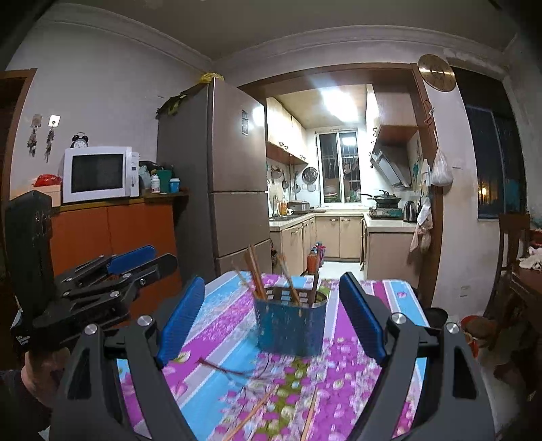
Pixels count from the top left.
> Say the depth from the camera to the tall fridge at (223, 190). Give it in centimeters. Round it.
109 cm.
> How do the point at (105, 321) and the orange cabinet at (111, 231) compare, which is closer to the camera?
The point at (105, 321) is nearer.
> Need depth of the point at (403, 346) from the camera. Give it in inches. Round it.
Roughly 2 in from the viewpoint.
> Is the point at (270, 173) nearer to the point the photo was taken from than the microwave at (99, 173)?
no
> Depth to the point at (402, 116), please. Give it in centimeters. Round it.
About 135 cm.
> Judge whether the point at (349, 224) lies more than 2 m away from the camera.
yes
